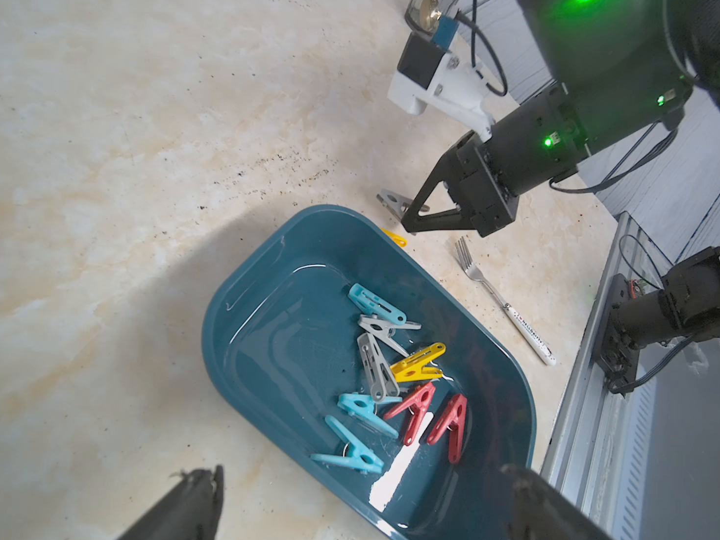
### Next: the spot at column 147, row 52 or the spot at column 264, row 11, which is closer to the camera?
spot at column 147, row 52

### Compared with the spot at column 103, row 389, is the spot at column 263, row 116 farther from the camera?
Yes.

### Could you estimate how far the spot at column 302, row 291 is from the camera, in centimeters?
27.6

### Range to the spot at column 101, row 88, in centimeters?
27.1

